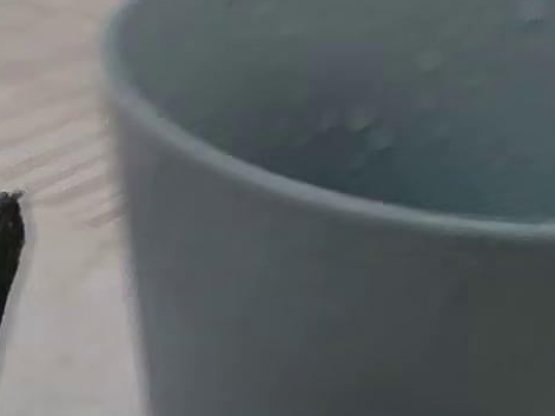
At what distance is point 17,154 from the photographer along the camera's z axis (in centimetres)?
30.7

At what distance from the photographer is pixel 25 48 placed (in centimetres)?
39.2

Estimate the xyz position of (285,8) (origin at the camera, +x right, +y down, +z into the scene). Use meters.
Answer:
(0.001, -0.029, 0.113)

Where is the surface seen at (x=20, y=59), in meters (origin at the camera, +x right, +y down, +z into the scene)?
(-0.128, -0.074, 0.381)

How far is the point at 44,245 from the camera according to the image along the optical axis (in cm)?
25.3

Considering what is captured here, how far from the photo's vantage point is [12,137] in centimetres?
31.8

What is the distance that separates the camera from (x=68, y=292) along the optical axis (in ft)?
0.768

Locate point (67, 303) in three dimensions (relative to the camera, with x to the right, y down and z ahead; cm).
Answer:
(-6.4, 2.9, 23.0)

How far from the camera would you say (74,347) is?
21.5 cm

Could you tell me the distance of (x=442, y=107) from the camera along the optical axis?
0.401 ft

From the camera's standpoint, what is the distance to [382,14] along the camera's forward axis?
119 millimetres

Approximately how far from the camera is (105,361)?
0.694 feet
